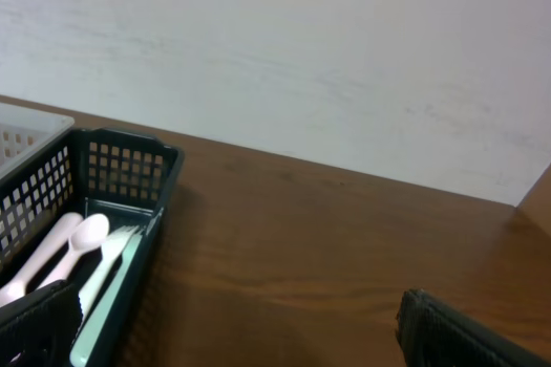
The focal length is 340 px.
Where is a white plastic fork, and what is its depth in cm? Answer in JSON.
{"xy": [114, 244], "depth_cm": 31.3}
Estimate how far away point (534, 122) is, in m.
0.573
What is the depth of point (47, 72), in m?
0.569
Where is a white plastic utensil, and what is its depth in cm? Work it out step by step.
Position in the image: (90, 232)
Edges: (37, 287), (106, 218)
Span in the image = √((106 − 37)² + (287 − 218)²) = 98 px
Physical span ≈ 8.4 cm
Distance from the camera = focal length × physical span ÷ span in the image = 340 × 8.4 ÷ 98 = 29.1 cm
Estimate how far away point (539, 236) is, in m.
0.558
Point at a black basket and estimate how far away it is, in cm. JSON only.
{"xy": [103, 171], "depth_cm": 37.3}
